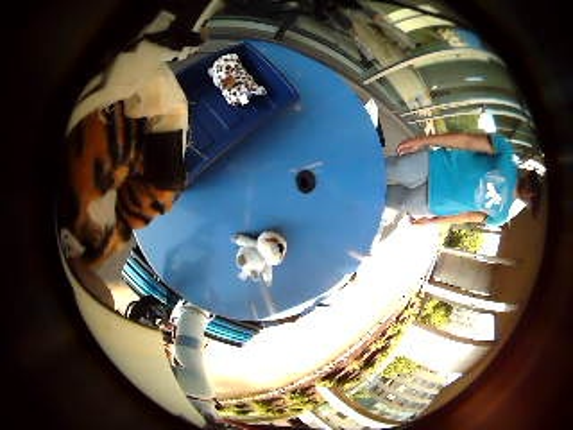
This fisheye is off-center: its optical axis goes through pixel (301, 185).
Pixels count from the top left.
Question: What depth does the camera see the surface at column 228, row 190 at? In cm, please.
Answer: Estimated at 32.2 cm.

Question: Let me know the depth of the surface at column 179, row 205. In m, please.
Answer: About 0.264 m.

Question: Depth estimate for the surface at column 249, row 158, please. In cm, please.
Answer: Estimated at 34.1 cm.

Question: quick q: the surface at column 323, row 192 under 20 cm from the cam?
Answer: No.

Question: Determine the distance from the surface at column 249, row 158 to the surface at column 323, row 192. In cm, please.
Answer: The distance is about 26.3 cm.

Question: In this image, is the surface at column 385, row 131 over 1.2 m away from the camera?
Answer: Yes.

